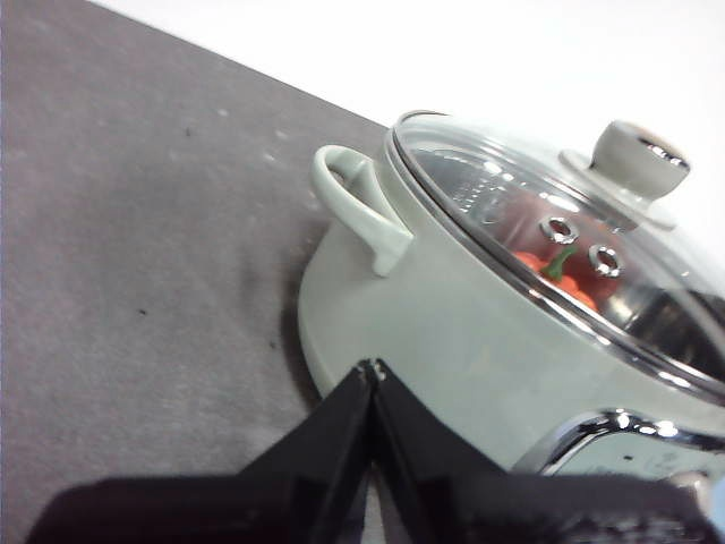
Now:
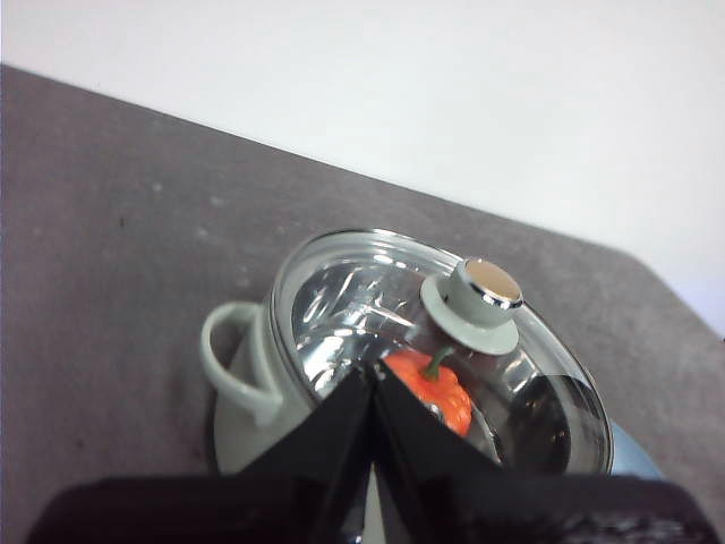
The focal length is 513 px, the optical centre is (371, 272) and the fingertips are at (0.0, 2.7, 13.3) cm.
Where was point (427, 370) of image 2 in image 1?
[549, 269]
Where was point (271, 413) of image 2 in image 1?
[396, 253]
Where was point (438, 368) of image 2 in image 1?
[561, 270]
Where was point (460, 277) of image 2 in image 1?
[619, 130]
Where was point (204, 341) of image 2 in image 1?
[318, 162]
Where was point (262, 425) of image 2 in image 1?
[382, 270]
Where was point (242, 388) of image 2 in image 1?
[366, 209]
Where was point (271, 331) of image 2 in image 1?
[395, 169]
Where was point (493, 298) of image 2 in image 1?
[663, 151]
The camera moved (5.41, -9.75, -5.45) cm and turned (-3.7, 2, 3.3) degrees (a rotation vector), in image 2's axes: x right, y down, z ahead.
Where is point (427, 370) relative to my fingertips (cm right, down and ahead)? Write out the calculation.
Same point in image 1: (549, 269)
Lens distortion: small
Without the rotation = (549, 269) rotated by (3.7, -2, -3.3) degrees = (528, 226)
Shift in y = 226 - 370 = -144 px
Pixels from centre = 226 - 272 = -46 px
Depth = (focal length · move down - pixels from centre · move ahead) / shift = (513 · (-9.75) - (-46) · (-5.45)) / (-144) = (-5001.75 - 250.7) / (-144) = -5252.45 / (-144) = 36.5 cm
Right of the camera = (x - centre x) · depth / focal length = (427 - 371) · 36.5 / 513 = 4.0 cm
Down from the camera = (y - centre y) · depth / focal length = (370 - 272) · 36.5 / 513 = 7.0 cm
From the fingertips = (right, down, depth) - fingertips = (4.0, 7.0, 36.5) - (0.0, 2.7, 13.3) = (4.0, 4.3, 23.2) cm
If I closed now, would that point be between the fingertips? no
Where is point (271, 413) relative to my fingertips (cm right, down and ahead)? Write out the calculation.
Same point in image 1: (396, 253)
Lens distortion: small
Without the rotation = (396, 253) rotated by (3.7, -2, -3.3) degrees = (376, 219)
Shift in y = 219 - 413 = -194 px
Pixels from centre = 219 - 272 = -53 px
Depth = (focal length · move down - pixels from centre · move ahead) / shift = (513 · (-9.75) - (-53) · (-5.45)) / (-194) = (-5001.75 - 288.85) / (-194) = -5290.6 / (-194) = 27.3 cm
Right of the camera = (x - centre x) · depth / focal length = (271 - 371) · 27.3 / 513 = -5.3 cm
Down from the camera = (y - centre y) · depth / focal length = (413 - 272) · 27.3 / 513 = 7.5 cm
From the fingertips = (right, down, depth) - fingertips = (-5.3, 7.5, 27.3) - (0.0, 2.7, 13.3) = (-5.3, 4.8, 14.0) cm
If I closed now, would that point be between the fingertips? no
